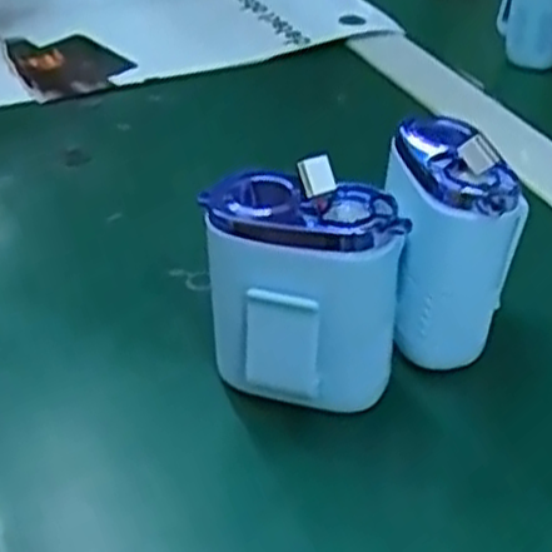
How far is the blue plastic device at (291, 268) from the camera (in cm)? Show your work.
Edges: (321, 154), (319, 410)
Real size ~ 9.4 cm
Apparent size = sqrt((321 - 319)**2 + (410 - 154)**2) = 256 px
Focal length ~ 930 px
Distance = focal length * real size / apparent size = 930 * 9.4 / 256 = 34.1 cm
